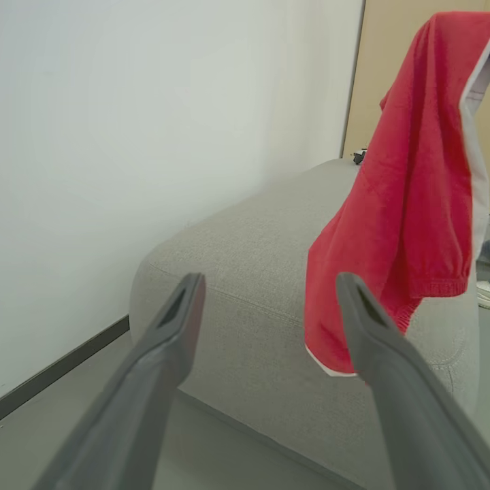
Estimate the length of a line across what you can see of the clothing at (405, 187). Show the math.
Physical size ~ 12.1 cm
Edges: (361, 166), (486, 226)
Size in the image = sqrt((486 - 361)**2 + (226 - 166)**2) = 139 px
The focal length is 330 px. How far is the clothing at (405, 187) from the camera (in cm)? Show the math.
Distance = focal length * physical size / size in the image = 330 * 12.1 / 139 = 28.7 cm
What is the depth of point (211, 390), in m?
0.572
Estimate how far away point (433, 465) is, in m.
0.053
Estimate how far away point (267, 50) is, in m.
1.159
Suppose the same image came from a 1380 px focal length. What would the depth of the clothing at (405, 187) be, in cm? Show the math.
Distance = focal length * physical size / size in the image = 1380 * 12.1 / 139 = 120.1 cm
